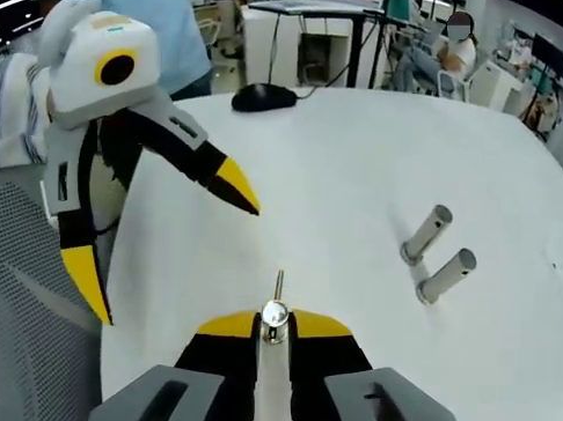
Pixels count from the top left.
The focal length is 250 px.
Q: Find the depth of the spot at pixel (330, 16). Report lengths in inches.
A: That's 19.8 inches.
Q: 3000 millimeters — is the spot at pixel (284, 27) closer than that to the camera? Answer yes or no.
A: yes
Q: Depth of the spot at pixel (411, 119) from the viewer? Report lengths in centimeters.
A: Close to 38.7 centimeters.
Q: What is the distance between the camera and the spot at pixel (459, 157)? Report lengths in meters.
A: Its depth is about 0.323 meters.
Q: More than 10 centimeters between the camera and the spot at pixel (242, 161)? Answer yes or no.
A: yes
